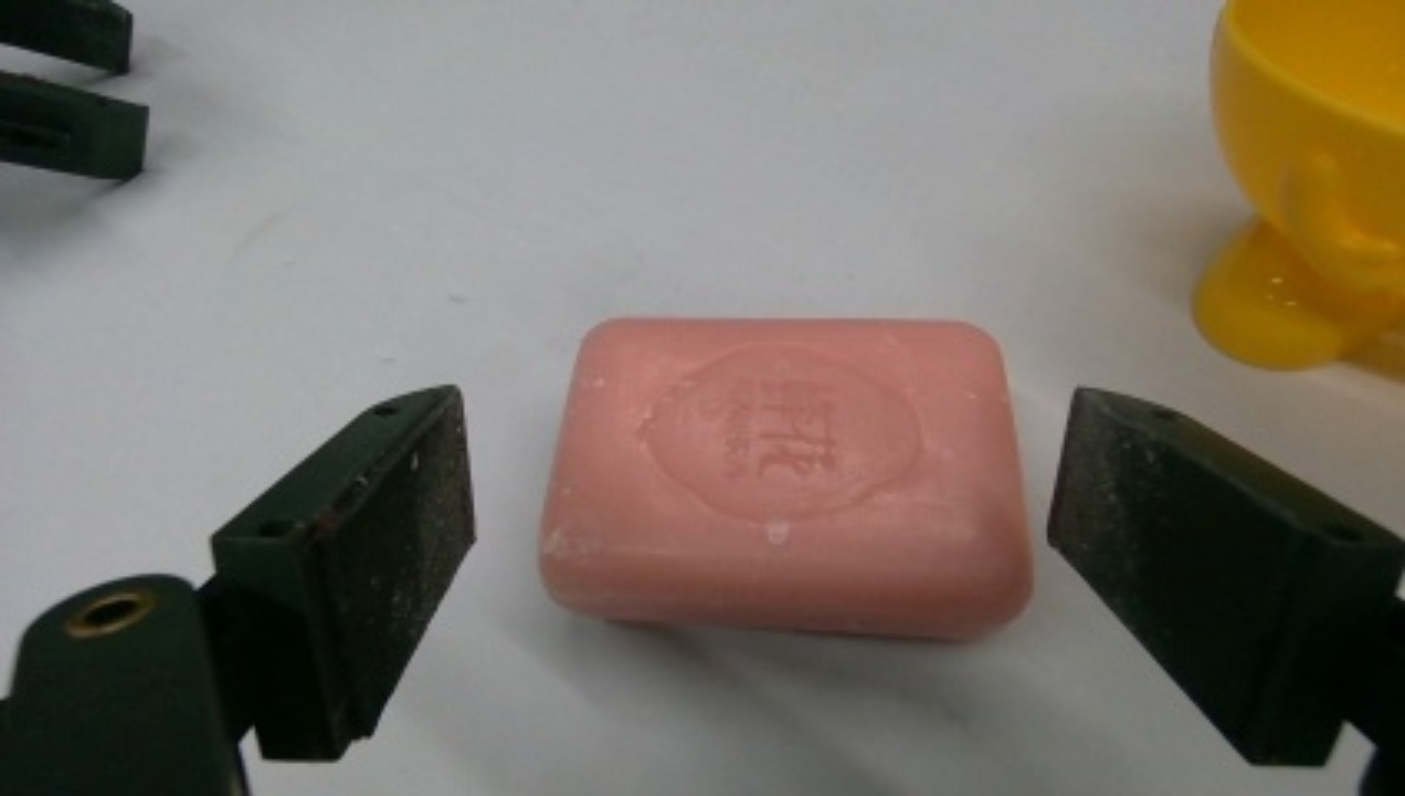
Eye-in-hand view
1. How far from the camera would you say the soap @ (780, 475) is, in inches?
~4.4 in
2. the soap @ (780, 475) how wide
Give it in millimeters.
~53 mm
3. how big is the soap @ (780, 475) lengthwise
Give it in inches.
~2.9 in
